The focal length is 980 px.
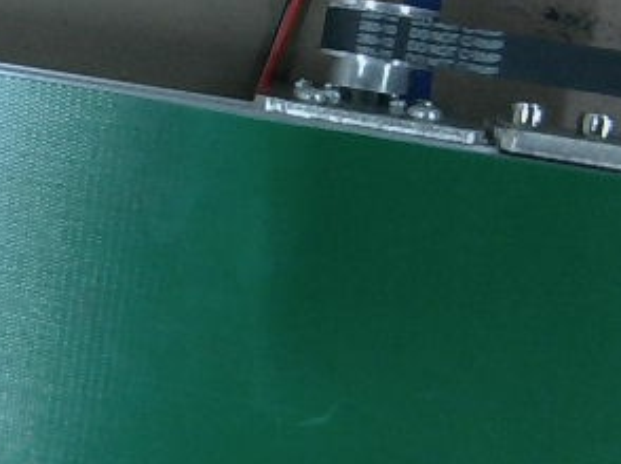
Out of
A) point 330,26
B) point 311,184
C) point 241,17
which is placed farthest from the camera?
point 241,17

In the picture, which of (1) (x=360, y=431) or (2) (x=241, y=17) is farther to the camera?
(2) (x=241, y=17)

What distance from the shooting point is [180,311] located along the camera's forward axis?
0.715 feet

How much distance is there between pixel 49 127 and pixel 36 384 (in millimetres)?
60

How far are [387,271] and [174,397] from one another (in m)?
0.06

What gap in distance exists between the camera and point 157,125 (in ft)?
0.68

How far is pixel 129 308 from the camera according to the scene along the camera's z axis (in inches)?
8.58

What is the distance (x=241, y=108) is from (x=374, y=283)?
0.05m

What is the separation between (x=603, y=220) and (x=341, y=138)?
5.7 centimetres

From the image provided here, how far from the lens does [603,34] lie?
0.27 metres

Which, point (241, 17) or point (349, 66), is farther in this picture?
point (241, 17)

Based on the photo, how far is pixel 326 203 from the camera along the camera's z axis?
21.2 centimetres

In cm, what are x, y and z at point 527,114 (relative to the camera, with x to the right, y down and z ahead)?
(4.6, -2.5, 21.4)

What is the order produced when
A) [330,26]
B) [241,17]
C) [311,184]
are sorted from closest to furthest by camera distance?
[311,184] < [330,26] < [241,17]

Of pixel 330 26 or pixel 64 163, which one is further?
pixel 330 26

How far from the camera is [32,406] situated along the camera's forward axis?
223 millimetres

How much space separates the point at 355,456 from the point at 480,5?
0.413ft

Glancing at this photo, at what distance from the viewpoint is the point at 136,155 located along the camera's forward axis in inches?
8.28

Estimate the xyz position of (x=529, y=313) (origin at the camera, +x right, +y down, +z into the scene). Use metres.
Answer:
(0.046, 0.017, 0.218)

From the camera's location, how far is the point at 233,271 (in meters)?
0.22

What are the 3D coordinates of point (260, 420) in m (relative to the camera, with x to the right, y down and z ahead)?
(-0.011, 0.042, 0.223)

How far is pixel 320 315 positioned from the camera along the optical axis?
0.22 metres

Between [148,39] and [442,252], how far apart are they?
0.11 m
